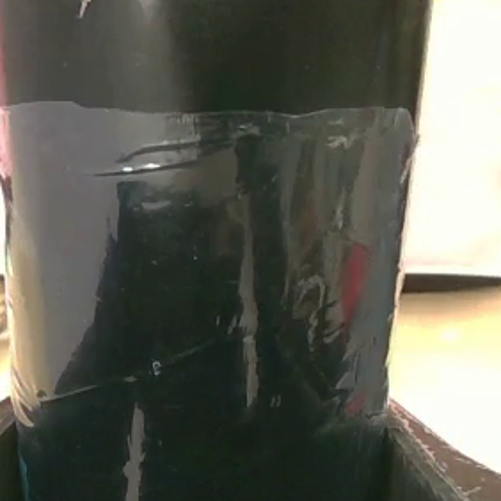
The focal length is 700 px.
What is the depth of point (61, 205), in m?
0.090
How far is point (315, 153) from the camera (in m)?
0.086
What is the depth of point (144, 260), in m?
0.087
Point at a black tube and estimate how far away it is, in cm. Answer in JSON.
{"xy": [206, 118], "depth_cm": 8.1}
